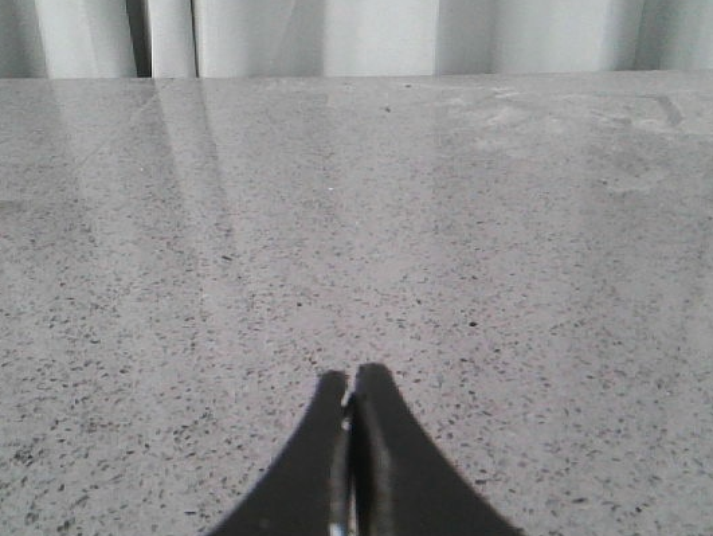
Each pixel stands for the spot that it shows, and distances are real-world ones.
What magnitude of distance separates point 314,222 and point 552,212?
0.131 meters

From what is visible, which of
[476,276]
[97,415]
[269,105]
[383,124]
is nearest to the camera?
[97,415]

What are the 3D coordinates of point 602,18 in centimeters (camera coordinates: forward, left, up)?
(61.6, -23.0, 23.4)

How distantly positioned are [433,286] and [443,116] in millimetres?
257

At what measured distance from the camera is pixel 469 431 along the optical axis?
0.731 feet

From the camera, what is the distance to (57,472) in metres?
0.211

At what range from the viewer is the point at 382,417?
94mm

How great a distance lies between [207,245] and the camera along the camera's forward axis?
33.8 cm

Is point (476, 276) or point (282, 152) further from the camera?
point (282, 152)

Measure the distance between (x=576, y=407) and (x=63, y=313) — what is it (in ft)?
0.692

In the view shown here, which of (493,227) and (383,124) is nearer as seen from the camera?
(493,227)

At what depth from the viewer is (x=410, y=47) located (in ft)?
2.064

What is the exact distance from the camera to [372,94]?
0.578 meters

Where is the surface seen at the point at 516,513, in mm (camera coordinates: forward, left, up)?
(195, -46, -70)

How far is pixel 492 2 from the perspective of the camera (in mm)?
625

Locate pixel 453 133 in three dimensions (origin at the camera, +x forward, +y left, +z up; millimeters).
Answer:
(485, -71, 99)

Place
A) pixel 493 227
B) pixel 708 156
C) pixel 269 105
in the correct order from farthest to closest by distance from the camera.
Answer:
1. pixel 269 105
2. pixel 708 156
3. pixel 493 227

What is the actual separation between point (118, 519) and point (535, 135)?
15.15 inches

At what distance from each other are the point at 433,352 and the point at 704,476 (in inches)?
3.82

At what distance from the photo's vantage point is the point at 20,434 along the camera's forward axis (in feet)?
0.737

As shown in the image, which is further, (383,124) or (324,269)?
(383,124)

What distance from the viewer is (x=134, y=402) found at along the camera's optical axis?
23.7 cm

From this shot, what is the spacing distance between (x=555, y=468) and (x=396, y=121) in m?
0.352
